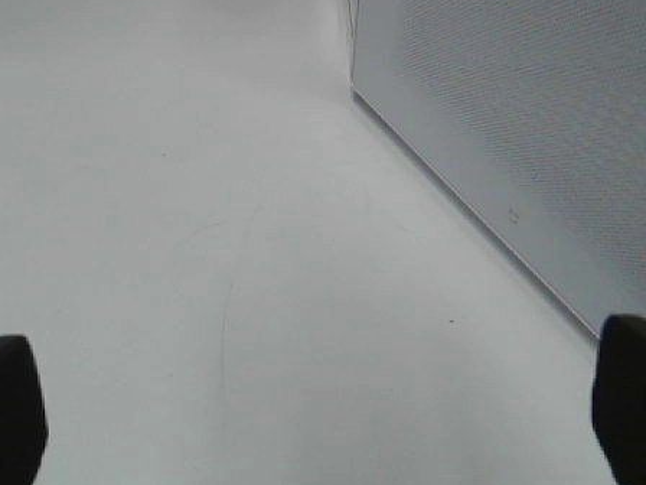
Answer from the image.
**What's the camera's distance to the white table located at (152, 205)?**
Approximately 49 centimeters.

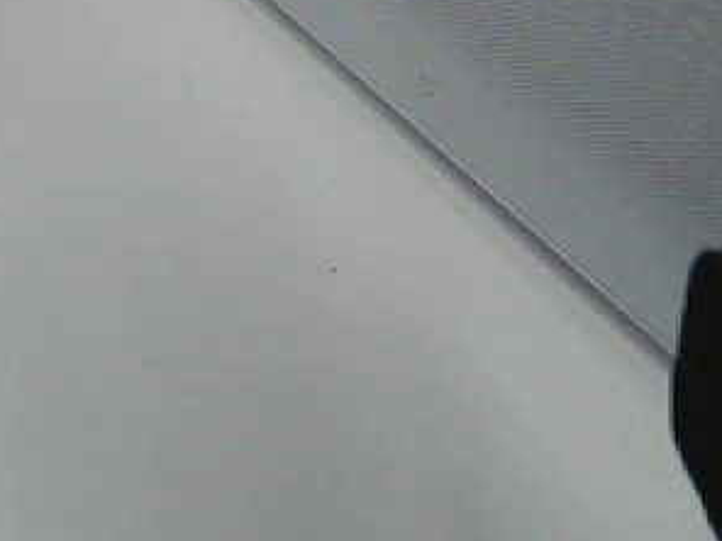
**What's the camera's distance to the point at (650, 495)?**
Approximately 40 centimeters.

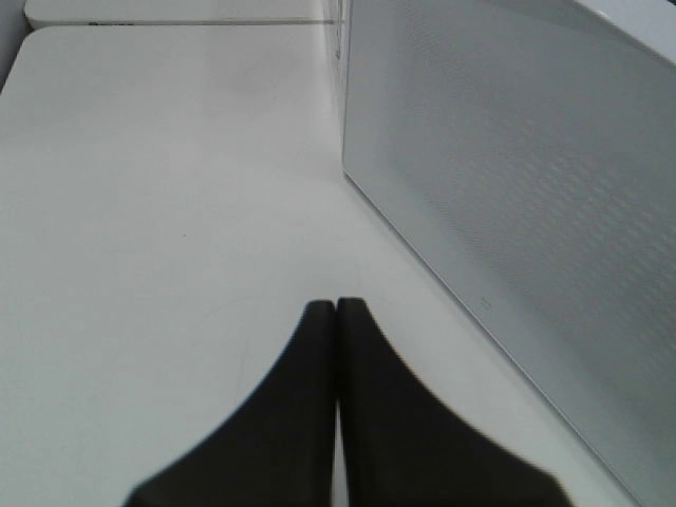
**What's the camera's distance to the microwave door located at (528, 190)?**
Approximately 28 centimeters.

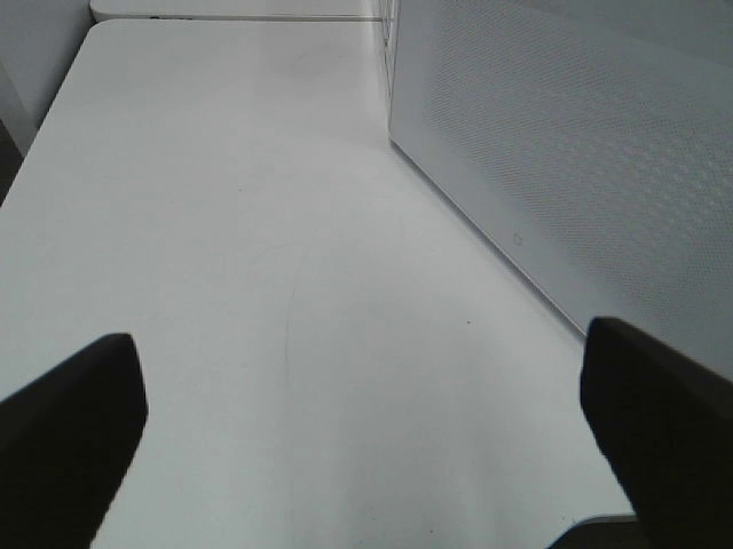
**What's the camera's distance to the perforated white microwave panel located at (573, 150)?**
Approximately 36 centimeters.

